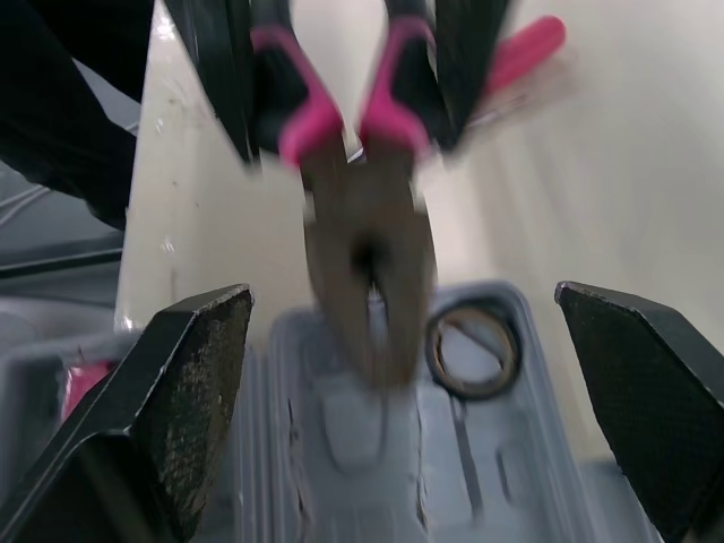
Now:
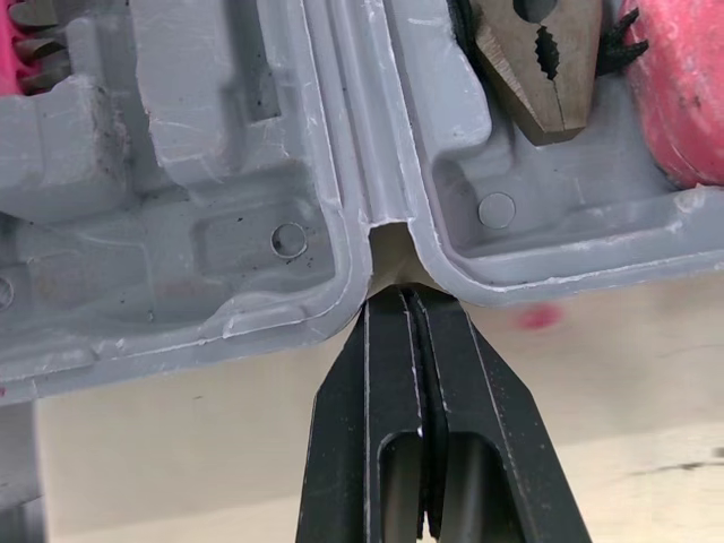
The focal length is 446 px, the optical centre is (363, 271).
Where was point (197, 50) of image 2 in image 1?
out of view
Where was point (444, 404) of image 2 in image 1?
on the gripper
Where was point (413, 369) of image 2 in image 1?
on the gripper
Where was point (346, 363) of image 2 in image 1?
on the gripper
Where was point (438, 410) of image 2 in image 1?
on the gripper
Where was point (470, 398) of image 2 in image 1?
on the gripper
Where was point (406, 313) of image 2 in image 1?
on the gripper
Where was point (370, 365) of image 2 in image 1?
on the gripper
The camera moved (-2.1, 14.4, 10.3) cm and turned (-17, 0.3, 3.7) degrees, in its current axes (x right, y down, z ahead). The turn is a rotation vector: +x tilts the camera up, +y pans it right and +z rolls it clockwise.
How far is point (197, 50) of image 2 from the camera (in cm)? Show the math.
In image 1: out of view, so can't triangulate
Depth by eye ≈ 9.7 cm
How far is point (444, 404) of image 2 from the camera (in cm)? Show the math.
In image 1: it moves with the camera, so can't triangulate
Depth by eye ≈ 6.0 cm
